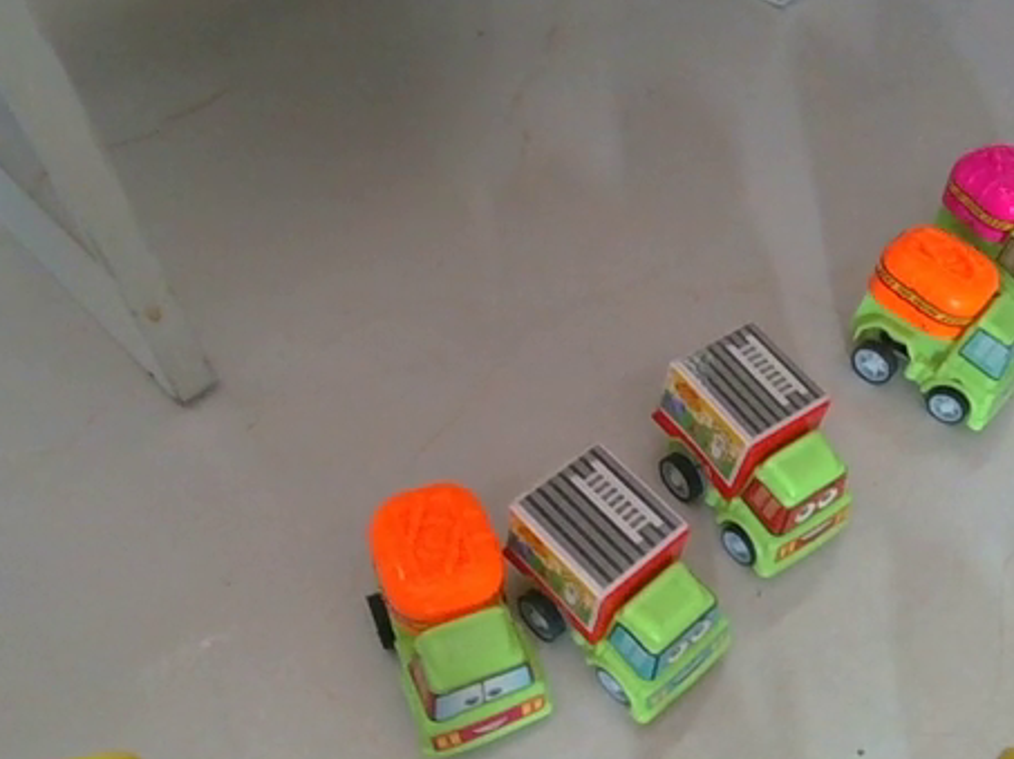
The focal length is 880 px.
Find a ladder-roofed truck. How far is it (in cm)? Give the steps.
Position in the image: (594, 538)
Edge pixels: (524, 493), (703, 672)
Apparent size = √((703 - 524)² + (672 - 493)²) = 253 px
Real size ≈ 5.6 cm
Distance = focal length · real size / apparent size = 880 · 5.6 / 253 = 19.5 cm
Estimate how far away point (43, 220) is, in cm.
26.9
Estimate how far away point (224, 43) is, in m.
0.324
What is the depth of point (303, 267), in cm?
26.6
